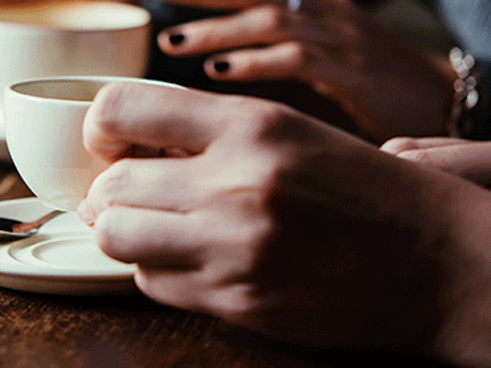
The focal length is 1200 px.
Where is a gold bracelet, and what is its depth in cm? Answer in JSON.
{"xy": [463, 94], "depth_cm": 70.4}
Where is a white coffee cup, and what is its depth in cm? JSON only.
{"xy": [45, 46], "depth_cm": 61.8}
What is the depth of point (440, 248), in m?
0.413
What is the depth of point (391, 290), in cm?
41.1
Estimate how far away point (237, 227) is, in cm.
40.5
